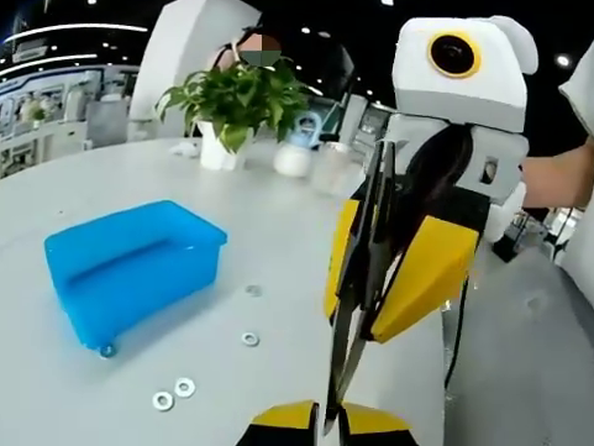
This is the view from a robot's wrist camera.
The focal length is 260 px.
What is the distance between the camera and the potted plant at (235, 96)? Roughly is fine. about 579 mm
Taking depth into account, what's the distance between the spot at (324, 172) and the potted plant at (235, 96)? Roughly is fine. about 297 mm
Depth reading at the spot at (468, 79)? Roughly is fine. about 98 mm
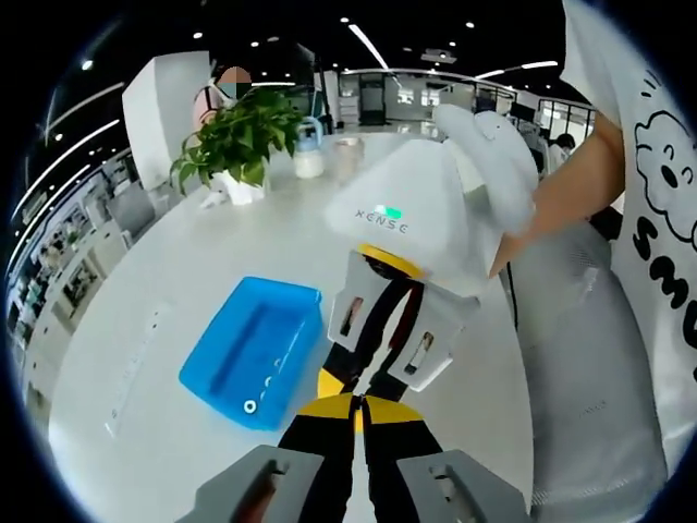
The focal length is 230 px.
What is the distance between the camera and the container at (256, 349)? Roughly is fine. about 269 mm
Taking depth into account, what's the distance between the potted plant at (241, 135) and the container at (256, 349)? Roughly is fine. about 481 mm
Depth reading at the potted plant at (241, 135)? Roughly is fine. about 408 mm
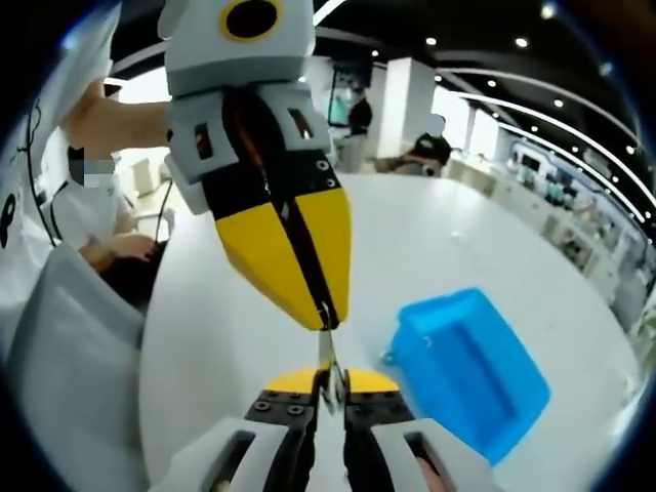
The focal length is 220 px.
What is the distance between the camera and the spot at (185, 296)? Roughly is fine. about 244 mm
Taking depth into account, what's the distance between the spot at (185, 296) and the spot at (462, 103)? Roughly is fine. about 5404 mm
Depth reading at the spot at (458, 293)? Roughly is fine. about 214 mm
